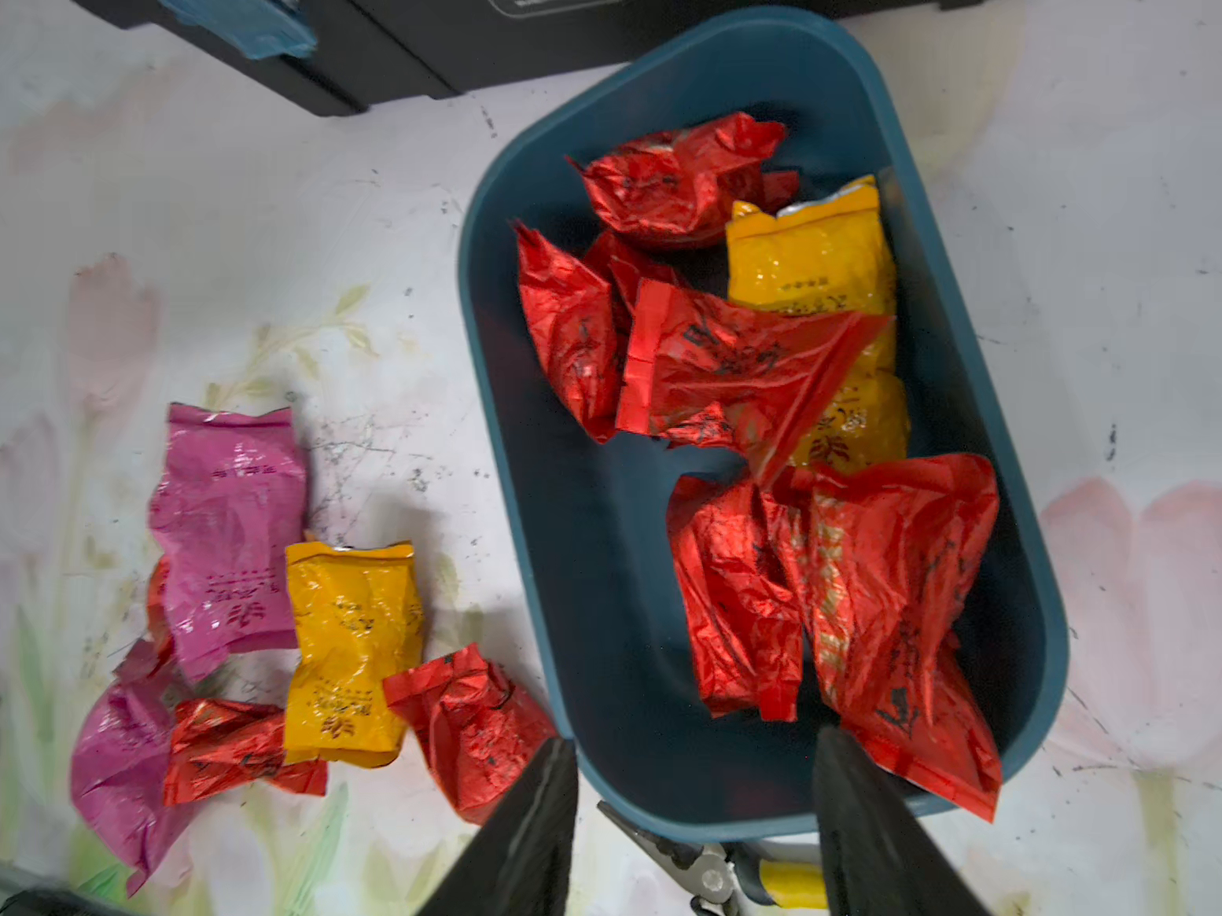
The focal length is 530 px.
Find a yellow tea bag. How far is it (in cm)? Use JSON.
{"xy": [355, 597], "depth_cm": 25.9}
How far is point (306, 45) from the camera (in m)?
0.234
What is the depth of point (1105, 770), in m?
0.196
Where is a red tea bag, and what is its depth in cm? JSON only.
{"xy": [664, 185], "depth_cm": 20.3}
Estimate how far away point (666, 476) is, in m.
0.248
